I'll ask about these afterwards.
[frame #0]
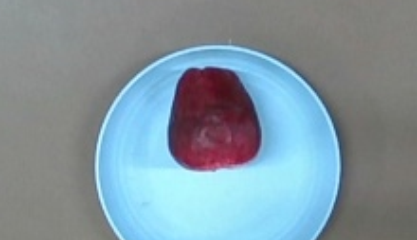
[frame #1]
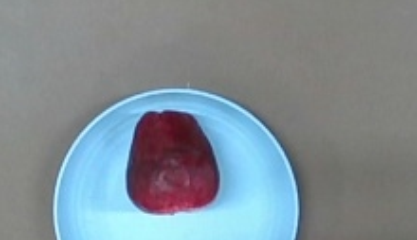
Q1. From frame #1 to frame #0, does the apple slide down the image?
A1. No

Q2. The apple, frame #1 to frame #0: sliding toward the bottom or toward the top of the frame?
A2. Toward the top

